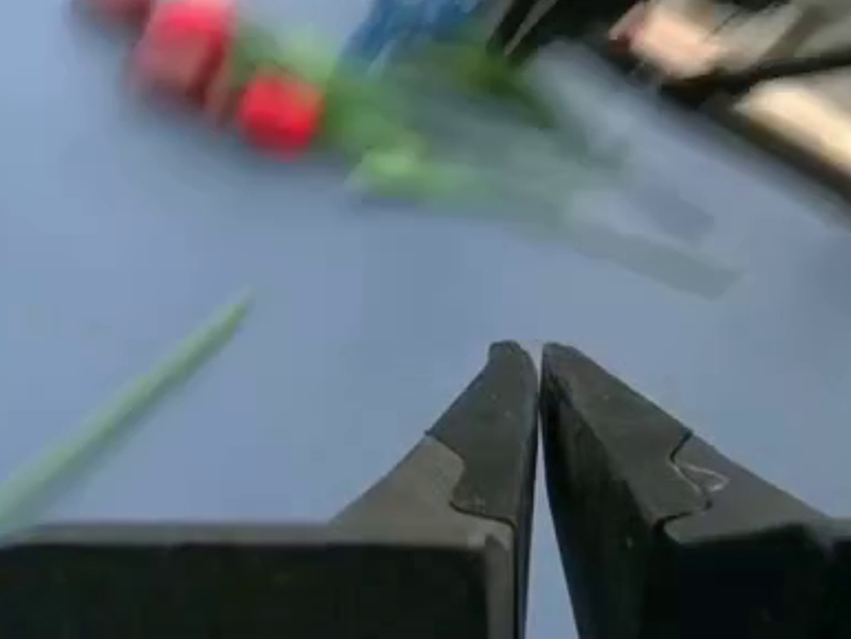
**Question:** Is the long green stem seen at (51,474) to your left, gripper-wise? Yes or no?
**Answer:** Yes

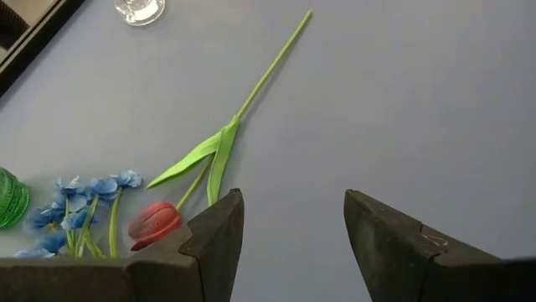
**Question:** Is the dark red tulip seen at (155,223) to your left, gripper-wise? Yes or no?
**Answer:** Yes

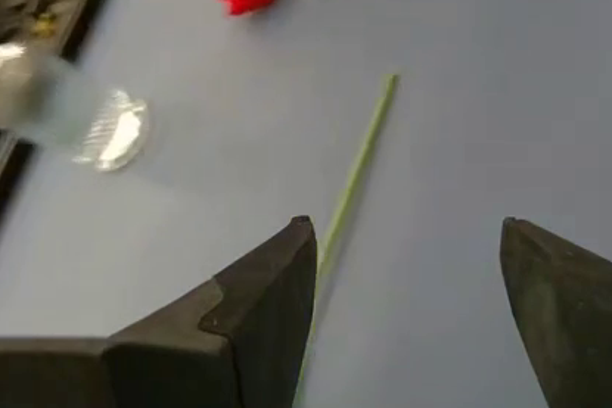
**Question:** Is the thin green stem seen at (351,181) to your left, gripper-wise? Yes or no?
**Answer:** Yes

